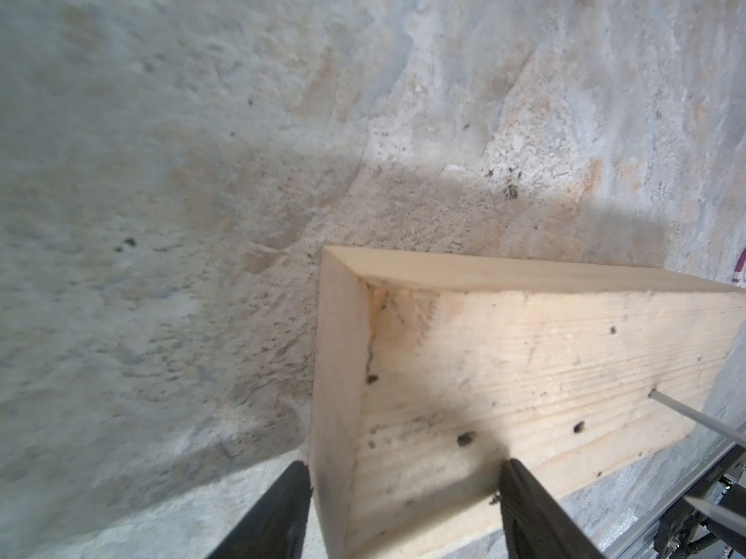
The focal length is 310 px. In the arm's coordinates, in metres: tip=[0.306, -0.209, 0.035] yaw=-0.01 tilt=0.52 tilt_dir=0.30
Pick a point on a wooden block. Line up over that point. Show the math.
Wooden block: at (482, 359)
Where the gripper would land: (406, 469)
Gap right in the image ≈ 0.011 m
Gap up in the image ≈ 0.041 m
Image right, in the arm's axes = (cos(yaw), sin(yaw)) = (cos(-0.01), sin(-0.01)) = (1.000, -0.010)
Image up, in the arm's axes = (-sin(yaw), cos(yaw)) = (0.010, 1.000)
Move = gap right · image right + gap up · image up = 0.011 · (1.000, -0.010) + 0.041 · (0.010, 1.000) = (0.011, 0.041) m
Target = tip + move = (0.306, -0.209) + (0.011, 0.041) = (0.317, -0.168) m
Length of the move = √(0.011² + 0.041²) = 0.042 m
Already lined up (within 0.02 m)? 0.042 ≥ 0.02, so no
